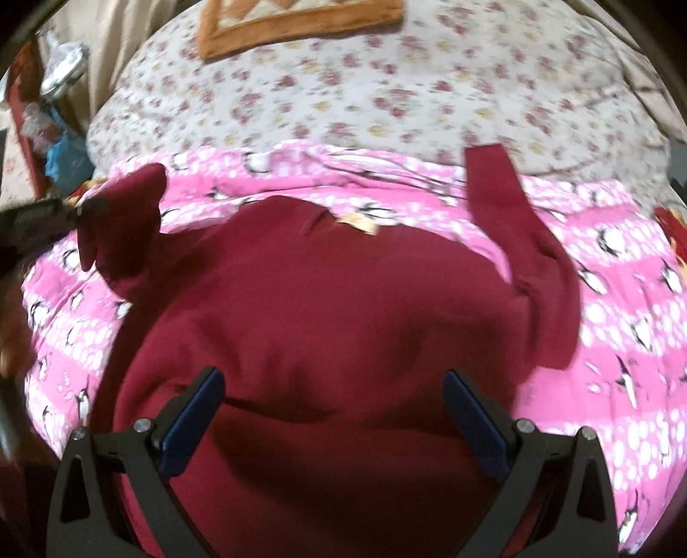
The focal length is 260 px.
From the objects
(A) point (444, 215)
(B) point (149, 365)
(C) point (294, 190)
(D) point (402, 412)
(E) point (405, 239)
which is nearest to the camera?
(D) point (402, 412)

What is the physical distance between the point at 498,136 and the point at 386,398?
0.395 meters

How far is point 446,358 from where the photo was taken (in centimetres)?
14.3

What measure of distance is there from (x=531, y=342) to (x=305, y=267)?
0.205m

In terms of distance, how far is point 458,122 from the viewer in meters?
0.299

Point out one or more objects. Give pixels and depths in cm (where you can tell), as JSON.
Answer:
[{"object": "floral bedsheet", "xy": [386, 94], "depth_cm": 31.8}, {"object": "pink penguin-print blanket", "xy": [622, 326]}]

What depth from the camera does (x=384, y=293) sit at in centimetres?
21.4

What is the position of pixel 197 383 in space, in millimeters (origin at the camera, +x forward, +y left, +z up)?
(91, 54, -36)

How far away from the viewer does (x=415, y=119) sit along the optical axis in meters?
0.314

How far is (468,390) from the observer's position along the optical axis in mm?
87

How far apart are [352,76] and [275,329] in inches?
16.05

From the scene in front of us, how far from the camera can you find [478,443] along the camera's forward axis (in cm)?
7.2

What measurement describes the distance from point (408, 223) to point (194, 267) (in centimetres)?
25.4

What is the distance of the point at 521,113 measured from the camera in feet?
0.865

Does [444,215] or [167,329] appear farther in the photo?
[444,215]

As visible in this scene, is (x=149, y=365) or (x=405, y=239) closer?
(x=149, y=365)

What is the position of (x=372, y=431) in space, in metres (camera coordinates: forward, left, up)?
(0.128, -0.022, -0.075)

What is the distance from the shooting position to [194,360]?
0.174m
